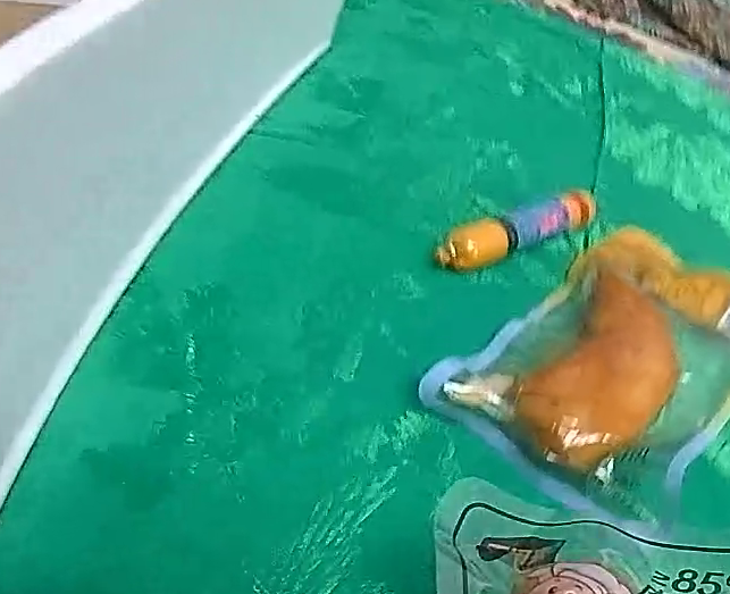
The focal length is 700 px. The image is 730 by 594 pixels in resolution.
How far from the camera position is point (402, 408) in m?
0.210

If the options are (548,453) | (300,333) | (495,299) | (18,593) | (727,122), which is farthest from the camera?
(727,122)

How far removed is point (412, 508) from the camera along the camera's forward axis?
184mm

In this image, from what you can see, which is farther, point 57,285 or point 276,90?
point 276,90

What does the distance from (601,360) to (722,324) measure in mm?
86

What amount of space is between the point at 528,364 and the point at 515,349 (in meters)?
0.011

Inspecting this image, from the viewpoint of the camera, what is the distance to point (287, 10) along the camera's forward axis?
0.959 ft

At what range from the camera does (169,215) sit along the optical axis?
25.0 cm

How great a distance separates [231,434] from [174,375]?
0.027 meters

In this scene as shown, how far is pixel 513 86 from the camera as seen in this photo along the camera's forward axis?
0.420 metres

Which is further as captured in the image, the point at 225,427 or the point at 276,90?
the point at 276,90

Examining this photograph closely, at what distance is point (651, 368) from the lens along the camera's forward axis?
0.714 feet

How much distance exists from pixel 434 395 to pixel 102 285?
11.1 cm

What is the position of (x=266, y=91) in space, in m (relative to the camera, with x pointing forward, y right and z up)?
(0.319, -0.050, 0.097)

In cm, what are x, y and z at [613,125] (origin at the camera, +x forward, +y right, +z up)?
(41.7, 14.7, 11.4)

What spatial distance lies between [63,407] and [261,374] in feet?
0.201

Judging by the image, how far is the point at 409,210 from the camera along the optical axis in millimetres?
289

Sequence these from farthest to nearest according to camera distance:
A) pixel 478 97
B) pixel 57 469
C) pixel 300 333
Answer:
pixel 478 97 > pixel 300 333 > pixel 57 469

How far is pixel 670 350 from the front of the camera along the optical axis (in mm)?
233

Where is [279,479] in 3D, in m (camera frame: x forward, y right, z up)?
(0.184, -0.024, -0.048)

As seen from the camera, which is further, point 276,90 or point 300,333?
point 276,90

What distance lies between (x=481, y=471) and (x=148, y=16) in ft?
0.525

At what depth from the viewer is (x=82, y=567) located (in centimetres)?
15.5
